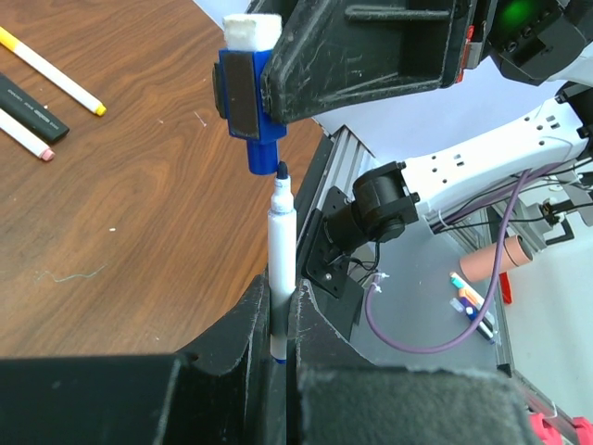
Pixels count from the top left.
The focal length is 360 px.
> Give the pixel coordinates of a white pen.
282,260
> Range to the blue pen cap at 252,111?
89 millimeters
